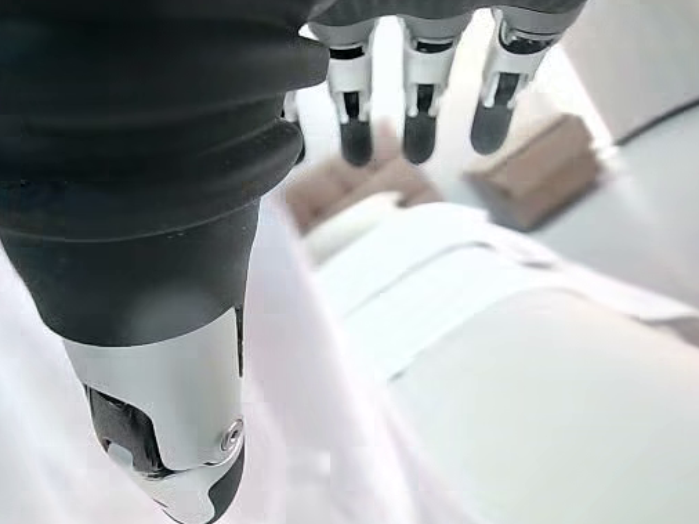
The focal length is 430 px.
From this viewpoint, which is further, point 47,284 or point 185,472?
point 185,472

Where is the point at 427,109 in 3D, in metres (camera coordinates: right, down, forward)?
(0.031, -0.060, 0.169)

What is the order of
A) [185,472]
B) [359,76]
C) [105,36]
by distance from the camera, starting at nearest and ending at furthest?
[105,36] < [185,472] < [359,76]

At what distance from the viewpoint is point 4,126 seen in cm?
4.5

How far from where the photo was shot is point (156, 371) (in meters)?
0.070

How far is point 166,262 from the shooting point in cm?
6.0

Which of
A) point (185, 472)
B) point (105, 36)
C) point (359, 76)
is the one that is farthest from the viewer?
point (359, 76)

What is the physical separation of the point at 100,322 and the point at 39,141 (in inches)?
1.07

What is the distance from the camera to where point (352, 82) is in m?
0.153

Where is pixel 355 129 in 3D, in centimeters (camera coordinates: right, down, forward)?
(0.3, -5.2, 17.1)

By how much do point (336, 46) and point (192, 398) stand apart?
110mm

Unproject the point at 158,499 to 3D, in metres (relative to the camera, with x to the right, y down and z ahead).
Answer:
(-0.038, 0.047, 0.087)

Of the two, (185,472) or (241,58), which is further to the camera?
(185,472)

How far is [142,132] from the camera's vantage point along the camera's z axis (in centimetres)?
4.9

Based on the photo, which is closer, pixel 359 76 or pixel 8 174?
pixel 8 174

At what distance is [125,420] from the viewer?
0.074 m

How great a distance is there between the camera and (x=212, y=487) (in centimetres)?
9.0

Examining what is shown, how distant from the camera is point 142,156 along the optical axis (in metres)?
0.051

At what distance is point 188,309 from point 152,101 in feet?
0.103

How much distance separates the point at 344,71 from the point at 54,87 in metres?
0.118

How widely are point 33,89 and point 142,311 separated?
0.104ft

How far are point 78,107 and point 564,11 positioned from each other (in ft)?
0.348

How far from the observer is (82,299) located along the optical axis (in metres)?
0.060
